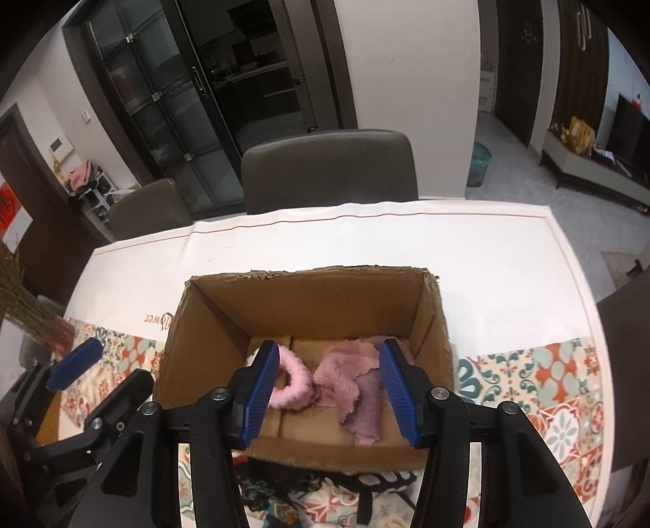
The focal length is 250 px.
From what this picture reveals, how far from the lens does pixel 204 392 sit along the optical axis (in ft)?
0.751

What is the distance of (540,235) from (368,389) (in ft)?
1.396

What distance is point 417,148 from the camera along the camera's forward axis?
107.8 cm

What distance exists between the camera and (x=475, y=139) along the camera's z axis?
1.825 meters

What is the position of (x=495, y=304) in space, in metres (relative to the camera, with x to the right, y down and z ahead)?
(0.242, 0.036, 0.304)

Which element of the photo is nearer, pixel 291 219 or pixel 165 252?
pixel 291 219

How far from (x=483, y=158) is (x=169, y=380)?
178.5 cm

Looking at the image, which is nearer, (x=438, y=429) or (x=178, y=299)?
(x=438, y=429)

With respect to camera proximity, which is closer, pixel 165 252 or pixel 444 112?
pixel 165 252

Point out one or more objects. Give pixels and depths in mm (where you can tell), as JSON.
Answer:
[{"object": "pink fluffy ring", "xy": [295, 386]}, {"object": "mauve fuzzy cloth", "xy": [358, 390], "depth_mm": 233}, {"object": "open cardboard box", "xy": [195, 345], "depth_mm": 228}]

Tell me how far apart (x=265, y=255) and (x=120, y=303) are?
0.417 metres

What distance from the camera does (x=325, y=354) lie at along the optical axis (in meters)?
0.288

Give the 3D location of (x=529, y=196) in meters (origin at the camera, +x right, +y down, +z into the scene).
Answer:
(1.479, -0.616, 1.329)

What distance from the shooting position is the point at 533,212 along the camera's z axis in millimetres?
375

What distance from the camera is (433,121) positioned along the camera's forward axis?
0.934 metres

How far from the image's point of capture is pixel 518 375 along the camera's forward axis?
242 millimetres

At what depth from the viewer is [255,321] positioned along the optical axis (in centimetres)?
29.4

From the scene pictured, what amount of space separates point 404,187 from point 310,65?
1029 millimetres
